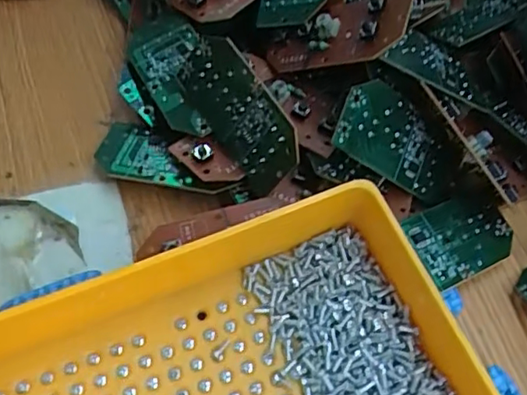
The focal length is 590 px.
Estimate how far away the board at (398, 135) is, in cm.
21.9
